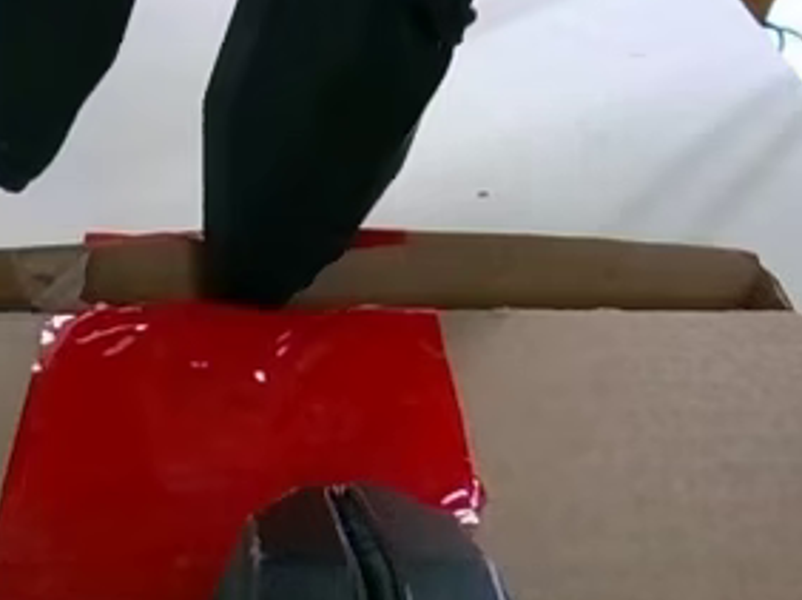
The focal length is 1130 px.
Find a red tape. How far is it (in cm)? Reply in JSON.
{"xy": [174, 416], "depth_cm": 11.7}
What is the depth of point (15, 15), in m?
0.160
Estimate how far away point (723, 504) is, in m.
0.109
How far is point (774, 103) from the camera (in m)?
0.289
